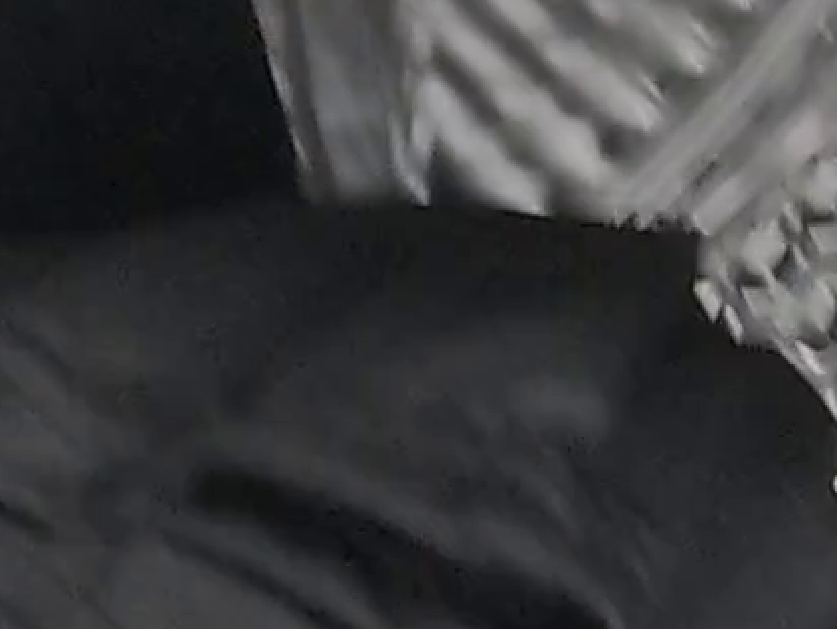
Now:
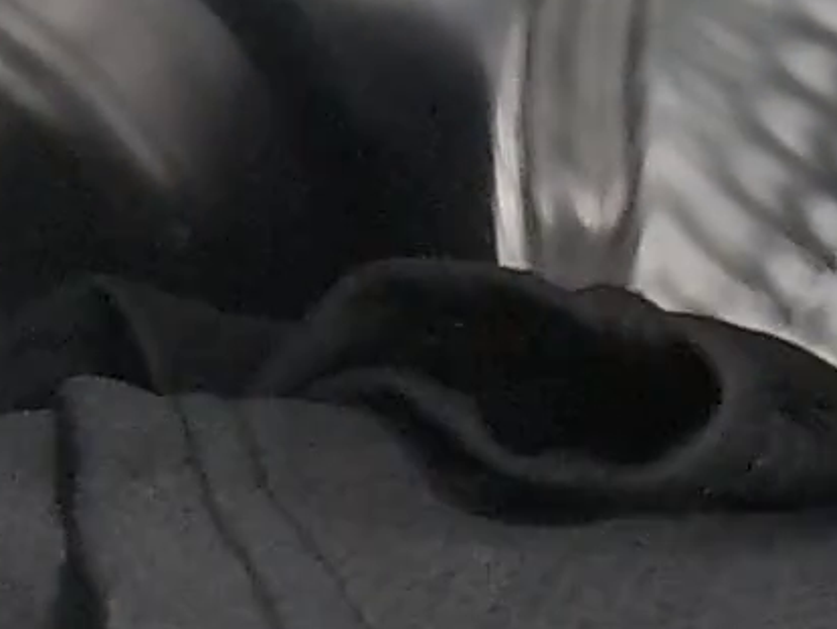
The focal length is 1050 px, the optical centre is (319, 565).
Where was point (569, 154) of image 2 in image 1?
out of view
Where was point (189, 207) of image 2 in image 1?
out of view
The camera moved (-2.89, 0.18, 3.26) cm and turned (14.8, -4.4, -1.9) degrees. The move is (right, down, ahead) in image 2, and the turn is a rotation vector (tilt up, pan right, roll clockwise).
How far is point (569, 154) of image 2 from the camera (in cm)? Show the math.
Match in image 1: out of view, so can't triangulate
Estimated depth ~ 18.9 cm
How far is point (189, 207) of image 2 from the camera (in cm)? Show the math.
Match in image 1: out of view, so can't triangulate
Estimated depth ~ 18.8 cm
